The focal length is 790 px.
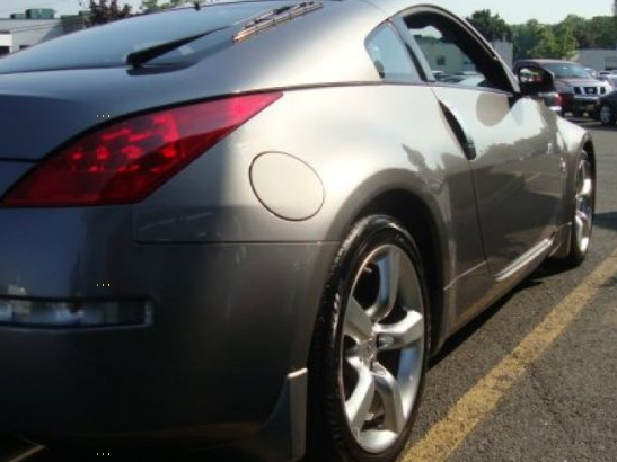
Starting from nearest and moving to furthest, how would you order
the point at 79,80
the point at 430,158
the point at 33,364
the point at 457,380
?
the point at 33,364, the point at 79,80, the point at 430,158, the point at 457,380

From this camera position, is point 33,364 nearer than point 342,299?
Yes

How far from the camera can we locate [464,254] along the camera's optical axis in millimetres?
2988

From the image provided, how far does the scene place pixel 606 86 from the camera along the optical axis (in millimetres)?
23344

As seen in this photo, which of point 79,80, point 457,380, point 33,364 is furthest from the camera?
point 457,380

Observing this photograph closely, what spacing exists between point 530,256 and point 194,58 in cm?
222

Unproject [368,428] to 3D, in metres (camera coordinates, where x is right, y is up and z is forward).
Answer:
(0.19, -0.63, 2.53)

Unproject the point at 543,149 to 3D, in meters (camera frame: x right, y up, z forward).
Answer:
(1.18, 0.41, 3.99)

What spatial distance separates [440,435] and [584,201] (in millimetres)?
2924

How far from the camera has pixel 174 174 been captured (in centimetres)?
190

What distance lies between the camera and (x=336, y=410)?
2.21 meters

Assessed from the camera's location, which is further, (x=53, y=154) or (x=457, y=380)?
(x=457, y=380)

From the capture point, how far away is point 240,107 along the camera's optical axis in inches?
82.3

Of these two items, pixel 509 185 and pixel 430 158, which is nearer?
pixel 430 158

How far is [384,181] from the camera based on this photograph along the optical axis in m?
2.39

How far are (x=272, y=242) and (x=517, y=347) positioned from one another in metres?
2.10

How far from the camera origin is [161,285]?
1.85m

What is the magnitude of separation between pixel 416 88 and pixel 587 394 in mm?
1394

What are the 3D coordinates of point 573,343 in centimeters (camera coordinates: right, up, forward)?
(127, -54, 377)

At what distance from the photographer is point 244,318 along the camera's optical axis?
6.43 ft

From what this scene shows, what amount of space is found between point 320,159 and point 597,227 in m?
5.04

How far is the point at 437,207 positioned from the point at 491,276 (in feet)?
2.37

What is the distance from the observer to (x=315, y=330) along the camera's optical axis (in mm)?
2157
